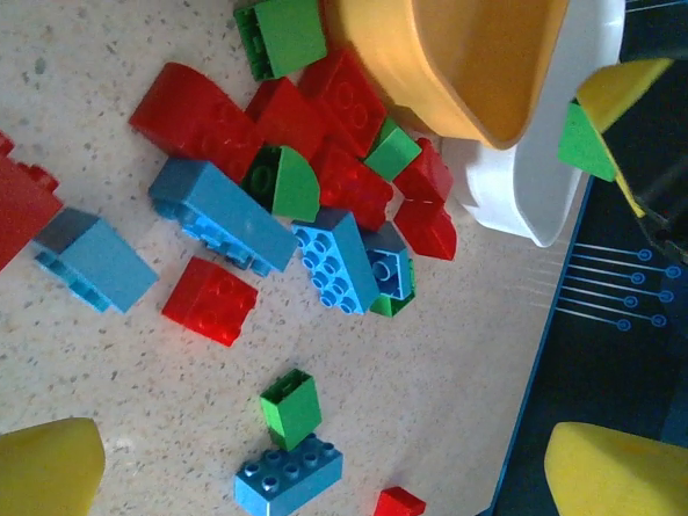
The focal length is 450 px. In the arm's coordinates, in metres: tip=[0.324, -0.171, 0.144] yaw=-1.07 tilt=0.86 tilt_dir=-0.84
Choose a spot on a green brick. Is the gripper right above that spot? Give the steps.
Green brick: pixel (282, 34)
Going straight down, the gripper lands at: (100, 314)
Offset right in the picture ≈ 0.101 m
Offset up in the picture ≈ 0.107 m
Picture right, in the arm's axes = (cos(yaw), sin(yaw)) = (cos(-1.07), sin(-1.07)) = (0.480, -0.877)
Picture up, in the arm's axes = (-sin(yaw), cos(yaw)) = (0.877, 0.480)
Move = offset right · picture right + offset up · picture up = 0.101 · (0.480, -0.877) + 0.107 · (0.877, 0.480) = (0.142, -0.037) m
New position = tip + move = (0.324, -0.171) + (0.142, -0.037) = (0.466, -0.208) m
Length of the move = √(0.142² + (-0.037)²) = 0.147 m
Lined up (within 0.02 m)? 0.147 ≥ 0.02, so no
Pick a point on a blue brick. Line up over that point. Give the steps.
Blue brick: pixel (274, 486)
Going straight down, the gripper lands at: (100, 314)
Offset right in the picture ≈ 0.077 m
Offset up in the picture ≈ -0.125 m
Picture right, in the arm's axes = (cos(yaw), sin(yaw)) = (cos(-1.07), sin(-1.07)) = (0.480, -0.877)
Picture up, in the arm's axes = (-sin(yaw), cos(yaw)) = (0.877, 0.480)
Move = offset right · picture right + offset up · picture up = 0.077 · (0.480, -0.877) + (-0.125) · (0.877, 0.480) = (-0.073, -0.128) m
New position = tip + move = (0.324, -0.171) + (-0.073, -0.128) = (0.251, -0.299) m
Length of the move = √((-0.073)² + (-0.128)²) = 0.147 m
Lined up to begin with (within 0.02 m)? 0.147 ≥ 0.02, so no
